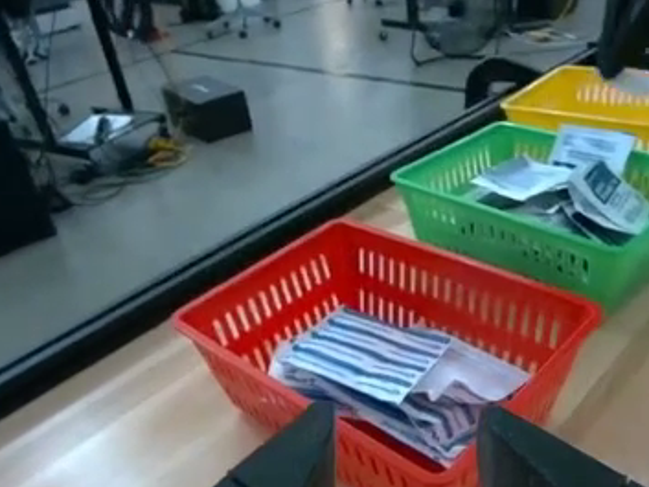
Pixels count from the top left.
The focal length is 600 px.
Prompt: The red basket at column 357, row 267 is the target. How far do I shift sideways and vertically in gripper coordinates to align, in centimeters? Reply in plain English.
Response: The in-plane displacement from the gripper axis to the red basket at column 357, row 267 amounts to 1.0 cm to the left and 2.6 cm down.

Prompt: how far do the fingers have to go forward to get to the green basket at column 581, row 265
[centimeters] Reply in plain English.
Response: The axial distance from the jaws to the green basket at column 581, row 265 is 19.5 cm.

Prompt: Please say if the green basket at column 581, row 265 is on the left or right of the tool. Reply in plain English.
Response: Relative to my fingers, the green basket at column 581, row 265 is on my right.

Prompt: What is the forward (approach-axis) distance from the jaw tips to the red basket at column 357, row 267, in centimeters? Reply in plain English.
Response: The red basket at column 357, row 267 lies ahead of the gripper tips, along the gripper axis, by 21.9 cm.

